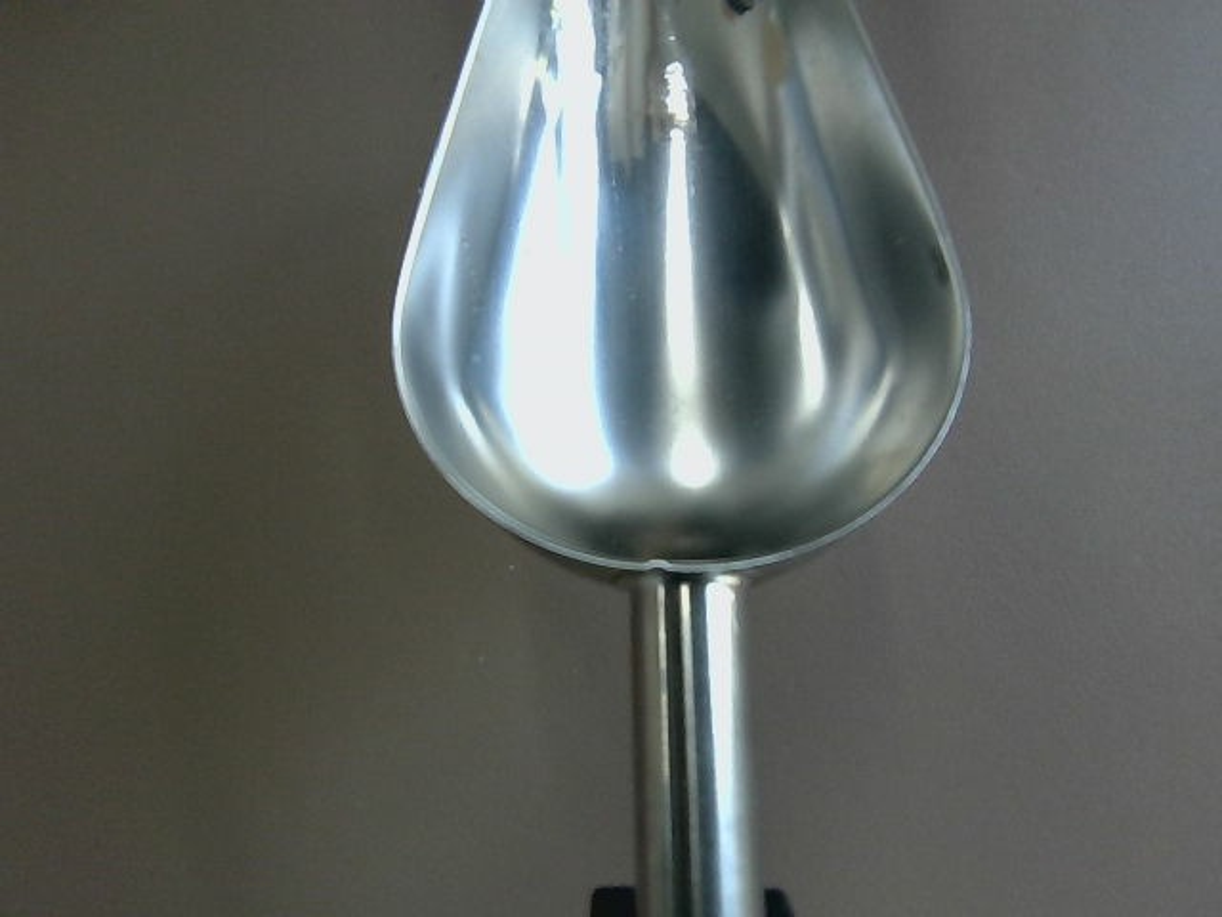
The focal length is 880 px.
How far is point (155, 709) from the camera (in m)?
0.26
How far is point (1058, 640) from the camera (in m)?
0.24
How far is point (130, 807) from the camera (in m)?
0.26
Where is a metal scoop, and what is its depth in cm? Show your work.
Pixel: (680, 310)
Edge pixels: (432, 458), (927, 458)
Apparent span = 927 − 432 = 495 px
True span ≈ 8.2 cm
Distance = focal length × true span / apparent span = 880 × 8.2 / 495 = 14.6 cm
